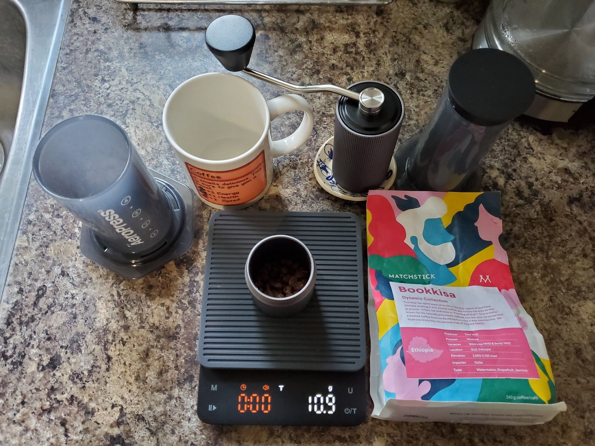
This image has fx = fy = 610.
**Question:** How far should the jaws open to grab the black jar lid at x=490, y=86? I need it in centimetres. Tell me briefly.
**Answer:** It measures about 6.3 cm.

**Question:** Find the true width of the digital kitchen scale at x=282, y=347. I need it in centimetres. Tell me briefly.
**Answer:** Around 13.0 cm across.

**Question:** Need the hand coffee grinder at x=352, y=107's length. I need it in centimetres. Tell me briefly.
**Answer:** About 17.2 cm, I think.

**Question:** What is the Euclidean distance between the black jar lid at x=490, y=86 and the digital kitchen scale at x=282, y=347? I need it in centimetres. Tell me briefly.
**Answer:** Just about 25.0 cm.

